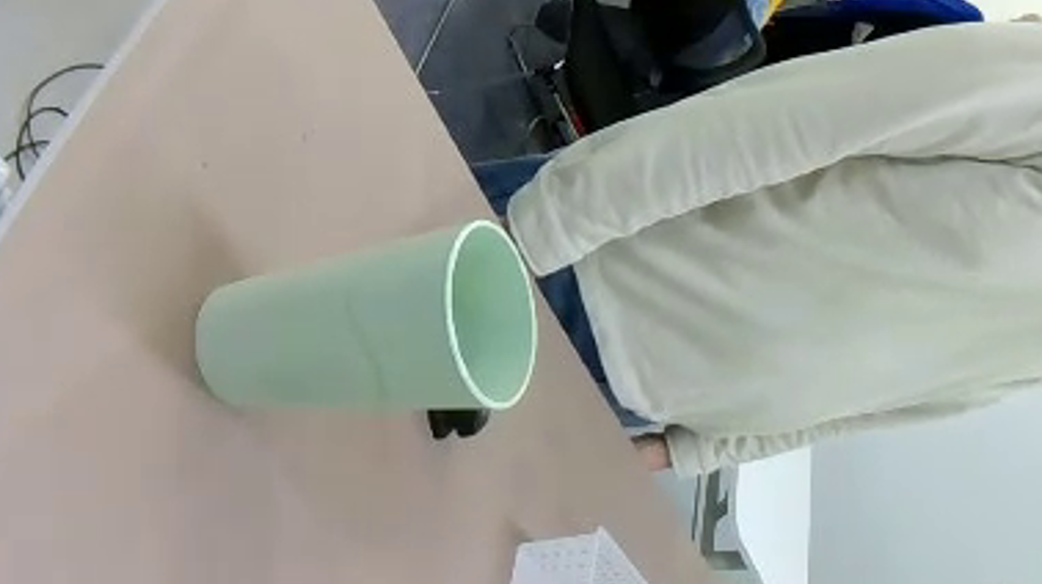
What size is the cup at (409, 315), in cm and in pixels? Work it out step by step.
Actual span ≈ 17.5 cm
Endpoints: (199, 315), (536, 315)
Span in pixels = 536 - 199 = 337 px
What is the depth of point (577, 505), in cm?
93.4
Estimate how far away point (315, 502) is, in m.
0.562
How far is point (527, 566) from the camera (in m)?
0.797
